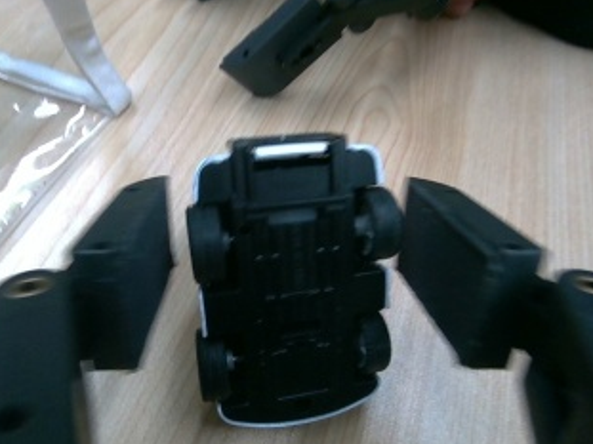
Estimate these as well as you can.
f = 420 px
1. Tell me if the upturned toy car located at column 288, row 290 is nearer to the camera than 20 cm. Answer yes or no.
Yes.
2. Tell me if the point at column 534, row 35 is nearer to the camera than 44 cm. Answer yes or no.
Yes.
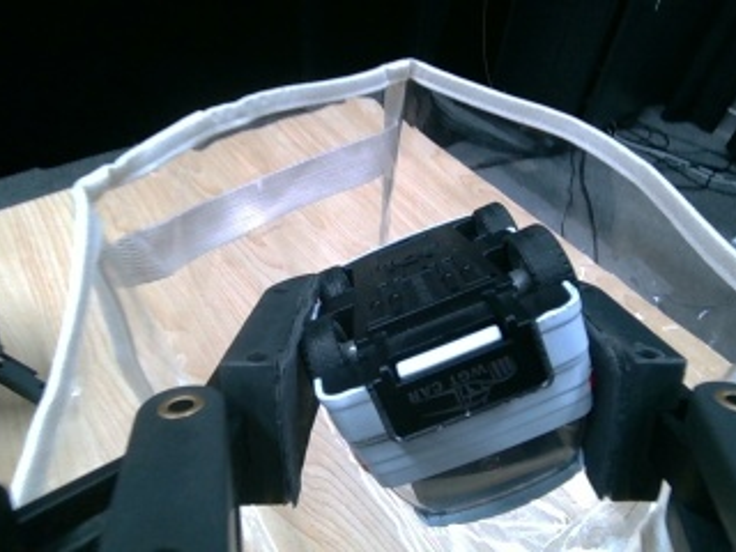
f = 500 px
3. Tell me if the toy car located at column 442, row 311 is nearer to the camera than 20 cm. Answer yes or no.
Yes.
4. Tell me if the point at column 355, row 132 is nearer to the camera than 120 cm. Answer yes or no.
Yes.
